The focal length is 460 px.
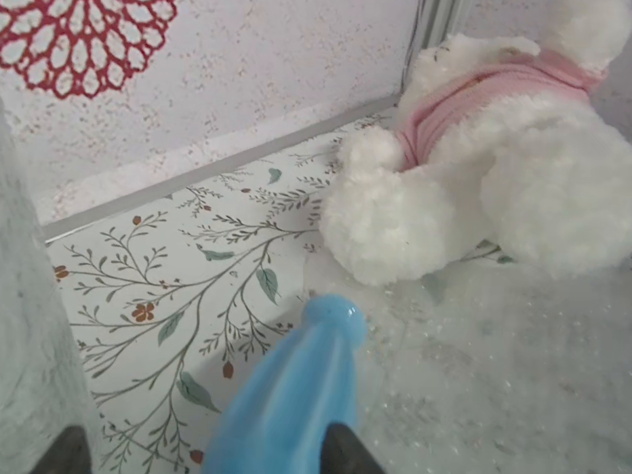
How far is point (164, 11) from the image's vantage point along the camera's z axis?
0.342m

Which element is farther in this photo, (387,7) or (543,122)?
(387,7)

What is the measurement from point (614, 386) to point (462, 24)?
0.447 metres

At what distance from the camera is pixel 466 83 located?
0.412m

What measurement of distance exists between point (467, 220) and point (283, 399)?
163 millimetres

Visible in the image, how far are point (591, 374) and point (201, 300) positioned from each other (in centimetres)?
23.4

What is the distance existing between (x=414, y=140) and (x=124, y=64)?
257mm

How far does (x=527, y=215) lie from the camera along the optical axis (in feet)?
0.850

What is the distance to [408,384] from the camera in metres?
0.284

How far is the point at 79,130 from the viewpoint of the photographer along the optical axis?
0.336 meters

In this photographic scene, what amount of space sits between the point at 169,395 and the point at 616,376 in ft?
0.845

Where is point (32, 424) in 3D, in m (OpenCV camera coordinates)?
(-0.100, 0.063, 0.150)

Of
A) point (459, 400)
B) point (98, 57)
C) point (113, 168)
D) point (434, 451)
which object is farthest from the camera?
point (113, 168)

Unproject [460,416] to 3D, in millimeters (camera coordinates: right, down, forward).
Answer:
(72, 88, 276)

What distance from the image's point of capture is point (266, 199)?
39.3 cm

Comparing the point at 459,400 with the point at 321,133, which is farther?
the point at 321,133

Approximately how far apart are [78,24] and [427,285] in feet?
1.008

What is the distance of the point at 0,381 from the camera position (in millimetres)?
130

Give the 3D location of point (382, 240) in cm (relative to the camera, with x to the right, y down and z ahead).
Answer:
(3.5, 0.1, 28.5)

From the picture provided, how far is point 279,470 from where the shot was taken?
175mm

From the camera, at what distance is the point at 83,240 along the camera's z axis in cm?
31.8

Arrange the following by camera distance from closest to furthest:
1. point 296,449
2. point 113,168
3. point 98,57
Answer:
1. point 296,449
2. point 98,57
3. point 113,168
